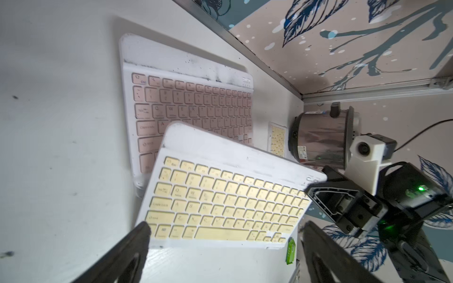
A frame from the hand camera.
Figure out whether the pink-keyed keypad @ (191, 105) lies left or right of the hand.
left
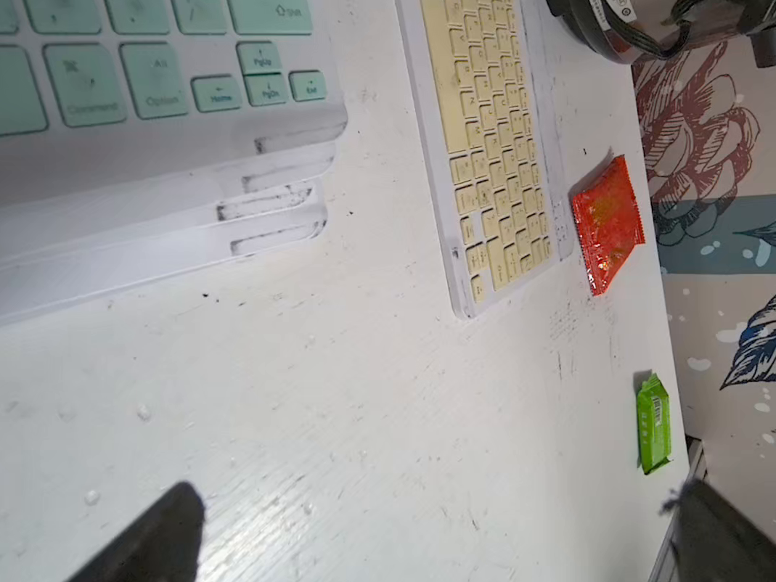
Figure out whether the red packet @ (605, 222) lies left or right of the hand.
right
